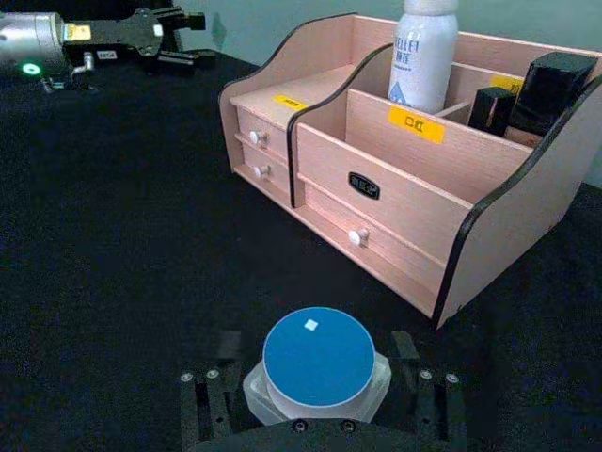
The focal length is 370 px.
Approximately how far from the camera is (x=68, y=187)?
412mm

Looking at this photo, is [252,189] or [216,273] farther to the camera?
[252,189]

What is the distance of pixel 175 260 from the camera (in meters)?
0.313

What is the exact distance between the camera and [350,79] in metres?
0.318

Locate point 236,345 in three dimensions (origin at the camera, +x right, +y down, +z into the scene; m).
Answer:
(-0.025, 0.048, 0.148)

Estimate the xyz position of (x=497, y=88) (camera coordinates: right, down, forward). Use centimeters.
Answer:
(13.8, -9.6, 25.6)

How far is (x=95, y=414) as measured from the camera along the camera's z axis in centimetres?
21.4

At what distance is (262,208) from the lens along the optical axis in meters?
0.365

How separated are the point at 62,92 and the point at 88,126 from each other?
20.3 cm

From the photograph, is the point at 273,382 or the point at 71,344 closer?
the point at 273,382

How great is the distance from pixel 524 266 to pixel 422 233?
4.35 inches

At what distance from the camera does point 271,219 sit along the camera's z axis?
349mm

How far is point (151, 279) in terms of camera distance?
0.297m

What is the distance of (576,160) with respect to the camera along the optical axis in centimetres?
26.3

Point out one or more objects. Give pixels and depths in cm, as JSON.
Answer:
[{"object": "watermelon frost", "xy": [315, 358], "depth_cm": 17.3}]

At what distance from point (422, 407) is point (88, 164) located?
466 mm

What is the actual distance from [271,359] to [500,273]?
0.200 m

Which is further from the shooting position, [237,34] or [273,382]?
[237,34]
